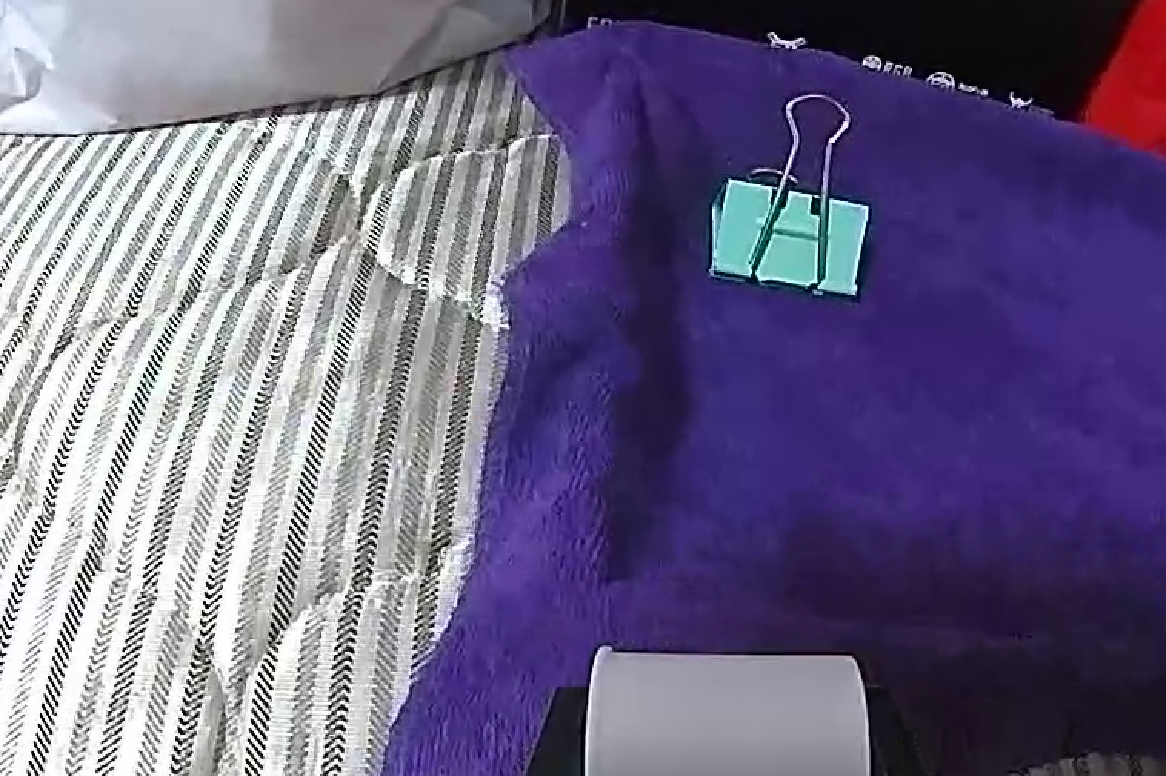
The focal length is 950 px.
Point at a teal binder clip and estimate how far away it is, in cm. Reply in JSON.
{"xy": [788, 232], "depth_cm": 25.2}
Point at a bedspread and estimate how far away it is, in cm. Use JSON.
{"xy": [43, 517], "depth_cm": 17.4}
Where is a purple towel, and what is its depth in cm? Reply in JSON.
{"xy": [980, 455], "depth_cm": 23.9}
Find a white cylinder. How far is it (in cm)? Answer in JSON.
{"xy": [723, 770], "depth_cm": 9.9}
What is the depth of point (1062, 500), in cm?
23.7
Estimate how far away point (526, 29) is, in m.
0.31
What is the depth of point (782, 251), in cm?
25.2
